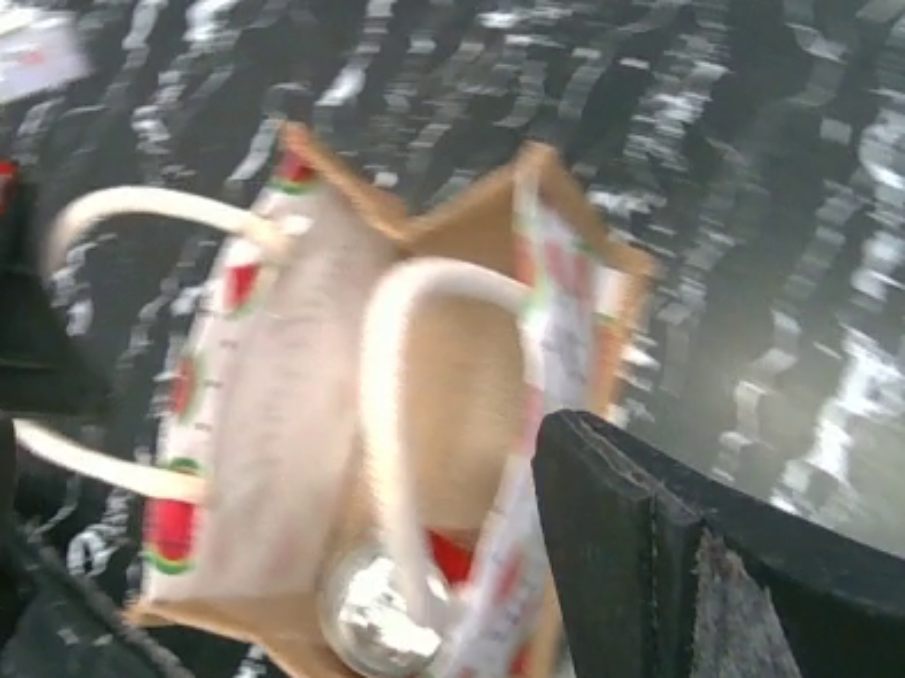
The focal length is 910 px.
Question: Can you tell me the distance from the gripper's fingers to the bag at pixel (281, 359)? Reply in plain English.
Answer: From the end effector fingertips to the bag at pixel (281, 359) it is 27.4 centimeters.

